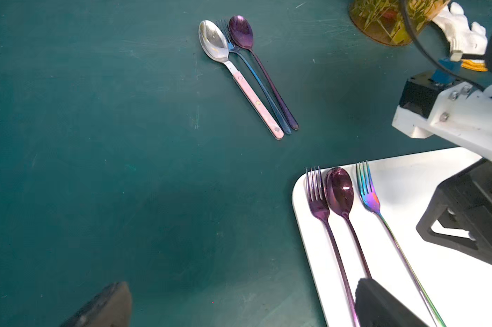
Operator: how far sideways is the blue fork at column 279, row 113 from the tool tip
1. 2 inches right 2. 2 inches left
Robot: 1
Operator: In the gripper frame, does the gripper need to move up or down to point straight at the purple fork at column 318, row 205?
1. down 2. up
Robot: 1
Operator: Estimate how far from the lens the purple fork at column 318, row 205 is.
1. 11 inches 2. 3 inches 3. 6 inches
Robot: 1
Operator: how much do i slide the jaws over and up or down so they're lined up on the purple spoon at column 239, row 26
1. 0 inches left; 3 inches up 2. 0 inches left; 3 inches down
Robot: 1
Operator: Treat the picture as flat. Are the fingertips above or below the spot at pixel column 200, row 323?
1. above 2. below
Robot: 1
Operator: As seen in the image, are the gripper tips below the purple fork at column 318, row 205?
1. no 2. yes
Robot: 2
